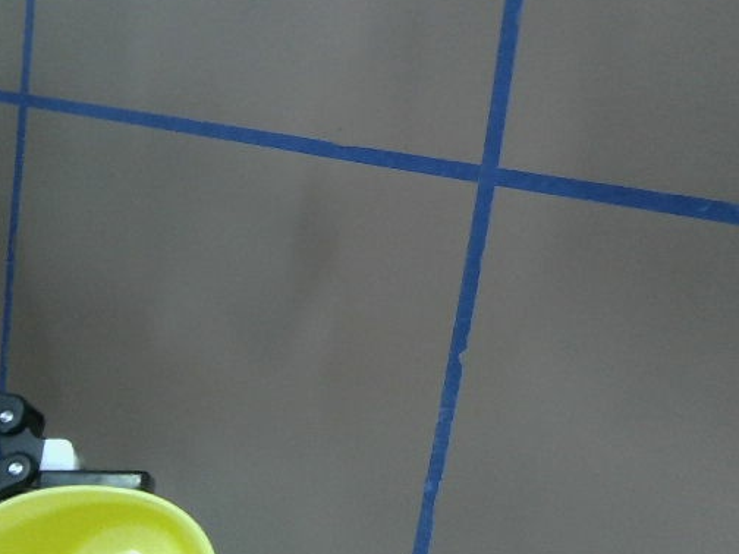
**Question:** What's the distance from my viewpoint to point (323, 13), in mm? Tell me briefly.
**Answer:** Maybe 415 mm.

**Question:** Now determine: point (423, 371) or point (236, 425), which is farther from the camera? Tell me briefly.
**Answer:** The more distant is point (236, 425).

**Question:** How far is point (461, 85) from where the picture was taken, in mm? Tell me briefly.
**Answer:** The camera is 376 mm from point (461, 85).

